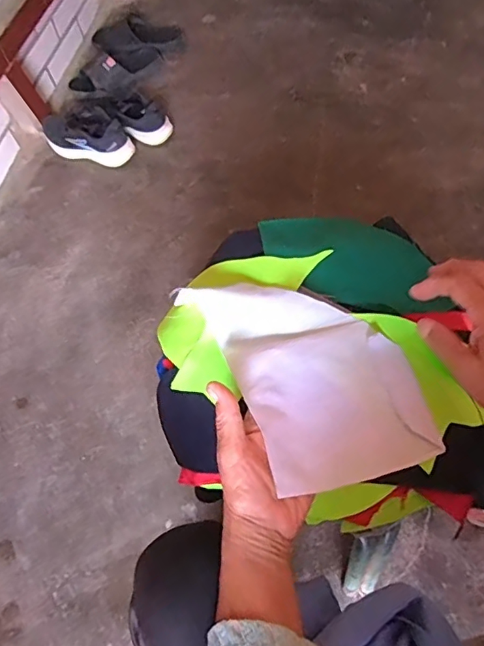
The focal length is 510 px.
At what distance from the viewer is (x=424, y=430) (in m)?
0.418

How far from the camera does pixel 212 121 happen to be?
1309 millimetres

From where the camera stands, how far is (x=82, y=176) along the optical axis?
48.05 inches

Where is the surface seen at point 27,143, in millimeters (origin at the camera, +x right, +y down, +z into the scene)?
(-546, -455, 1285)

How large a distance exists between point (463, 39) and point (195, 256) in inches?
37.43

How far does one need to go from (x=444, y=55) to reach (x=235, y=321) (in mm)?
1247

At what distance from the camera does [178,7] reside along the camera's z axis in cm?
151.6

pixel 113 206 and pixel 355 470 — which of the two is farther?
pixel 113 206

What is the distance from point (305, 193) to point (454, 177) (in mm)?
338

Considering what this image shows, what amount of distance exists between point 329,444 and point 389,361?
95mm

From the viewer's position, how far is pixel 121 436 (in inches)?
35.06

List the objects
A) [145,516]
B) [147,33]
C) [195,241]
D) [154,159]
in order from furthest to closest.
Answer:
[147,33]
[154,159]
[195,241]
[145,516]

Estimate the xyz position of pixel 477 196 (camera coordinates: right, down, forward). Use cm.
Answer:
(51.8, -27.8, 111.2)

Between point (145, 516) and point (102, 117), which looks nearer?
point (145, 516)

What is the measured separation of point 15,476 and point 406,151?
109.4 cm

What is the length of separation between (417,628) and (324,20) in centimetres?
159.5

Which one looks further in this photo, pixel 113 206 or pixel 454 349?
pixel 113 206

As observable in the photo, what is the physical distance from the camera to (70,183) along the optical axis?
3.989ft

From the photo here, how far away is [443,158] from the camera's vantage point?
1193 millimetres

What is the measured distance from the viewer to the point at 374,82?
52.42 inches

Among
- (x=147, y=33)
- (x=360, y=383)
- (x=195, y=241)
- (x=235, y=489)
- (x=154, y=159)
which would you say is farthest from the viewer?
(x=147, y=33)

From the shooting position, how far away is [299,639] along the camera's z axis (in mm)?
331

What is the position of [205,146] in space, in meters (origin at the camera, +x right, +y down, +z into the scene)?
(-0.092, -0.439, 1.258)
